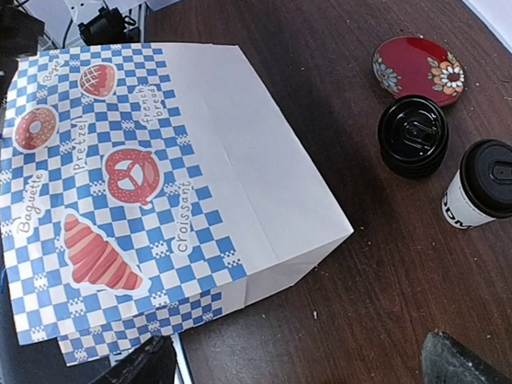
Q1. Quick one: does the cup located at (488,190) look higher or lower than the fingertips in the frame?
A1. Higher

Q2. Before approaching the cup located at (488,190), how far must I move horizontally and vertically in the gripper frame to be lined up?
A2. Right 190 mm, down 21 mm

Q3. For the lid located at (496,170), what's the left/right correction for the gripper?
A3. Right 208 mm

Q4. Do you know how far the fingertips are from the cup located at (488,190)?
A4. 266 mm

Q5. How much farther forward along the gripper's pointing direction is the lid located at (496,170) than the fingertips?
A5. 200 mm

